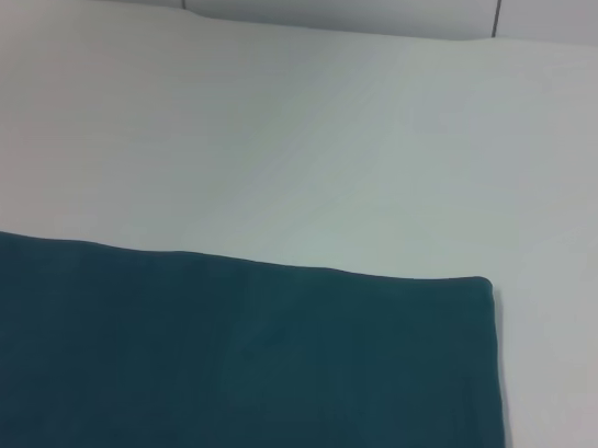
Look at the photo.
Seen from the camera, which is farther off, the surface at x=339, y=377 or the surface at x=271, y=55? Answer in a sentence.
Of the pair the surface at x=339, y=377 and the surface at x=271, y=55, the one farther out is the surface at x=271, y=55.

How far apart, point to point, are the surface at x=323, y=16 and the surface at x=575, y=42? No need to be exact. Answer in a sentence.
The segment joining the surface at x=323, y=16 and the surface at x=575, y=42 has a length of 29 cm.

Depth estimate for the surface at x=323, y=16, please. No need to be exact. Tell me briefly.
The camera depth at the surface at x=323, y=16 is 80 cm.

